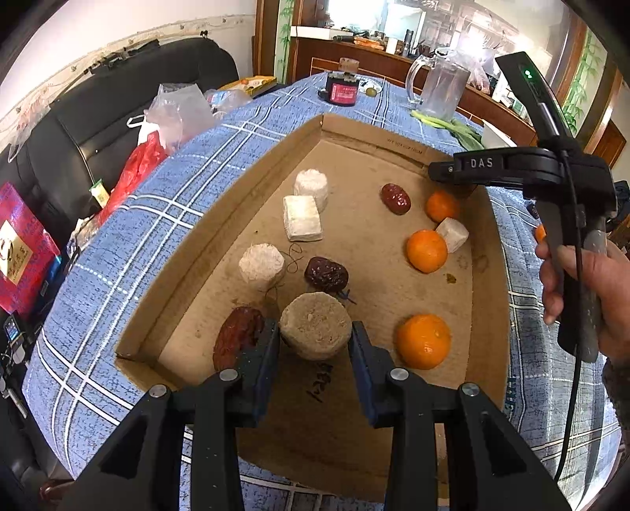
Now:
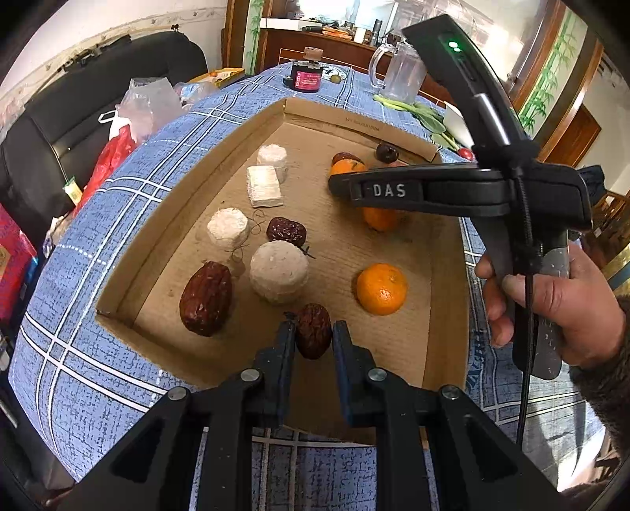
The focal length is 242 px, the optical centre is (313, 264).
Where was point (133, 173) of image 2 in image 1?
[157, 191]
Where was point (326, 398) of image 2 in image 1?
[356, 451]
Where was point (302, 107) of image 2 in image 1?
[341, 124]
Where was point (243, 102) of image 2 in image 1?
[277, 116]
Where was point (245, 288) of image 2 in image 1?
hidden
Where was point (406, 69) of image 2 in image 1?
[444, 84]
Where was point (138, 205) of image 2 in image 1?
[163, 229]
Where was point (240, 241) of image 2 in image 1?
[275, 281]
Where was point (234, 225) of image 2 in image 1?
[268, 264]
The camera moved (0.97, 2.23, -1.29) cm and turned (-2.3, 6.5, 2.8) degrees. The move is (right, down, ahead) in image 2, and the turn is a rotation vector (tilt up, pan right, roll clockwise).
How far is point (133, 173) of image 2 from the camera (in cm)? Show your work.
Same point in image 1: (157, 191)
Lens distortion: too large to triangulate
Estimated depth: about 17.4 cm
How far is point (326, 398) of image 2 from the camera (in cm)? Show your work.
Same point in image 1: (356, 451)
Lens distortion: too large to triangulate
Estimated depth: about 12.2 cm
